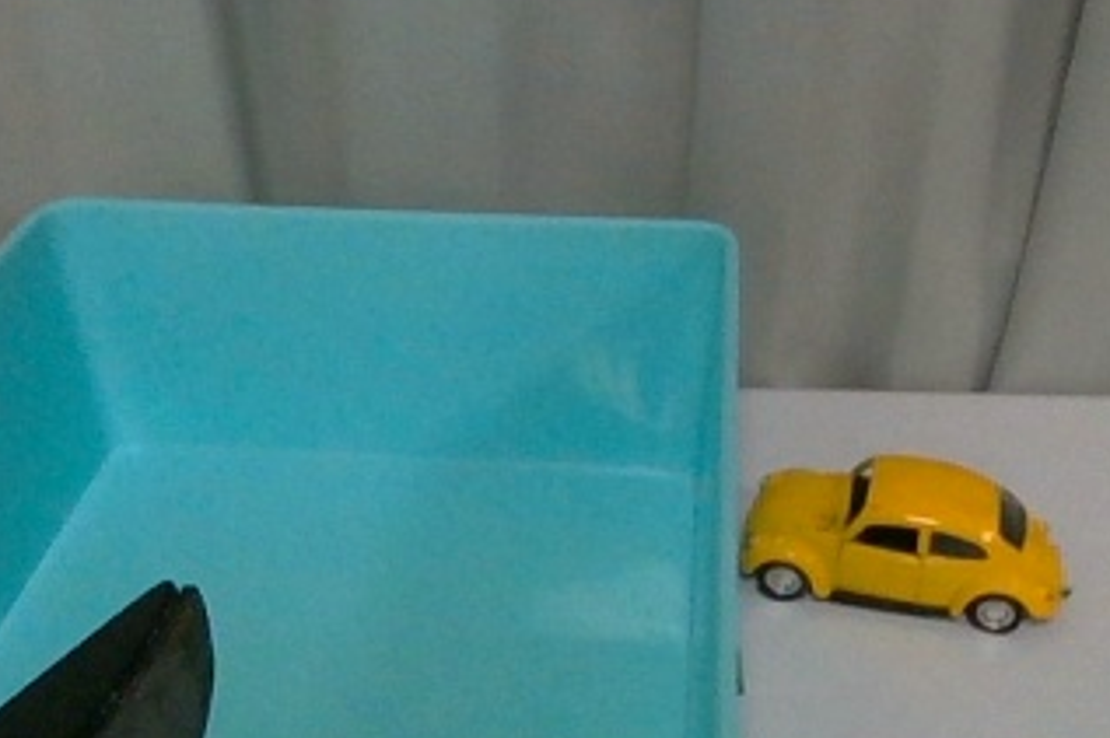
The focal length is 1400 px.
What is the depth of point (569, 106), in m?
0.504
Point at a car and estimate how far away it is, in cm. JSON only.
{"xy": [912, 533], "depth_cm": 44.3}
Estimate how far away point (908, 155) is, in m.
0.512
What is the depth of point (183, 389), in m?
0.513
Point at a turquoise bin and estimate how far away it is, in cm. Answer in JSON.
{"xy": [428, 445], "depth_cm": 52.0}
